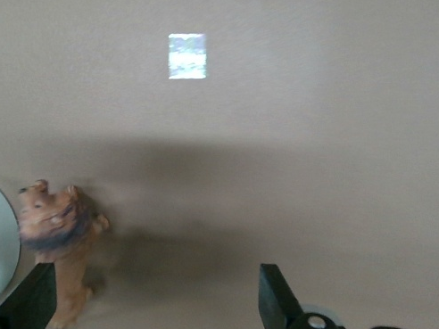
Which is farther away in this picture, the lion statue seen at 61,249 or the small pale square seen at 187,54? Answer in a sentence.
The small pale square lies farther out.
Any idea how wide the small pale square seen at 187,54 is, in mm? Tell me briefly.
About 25 mm.
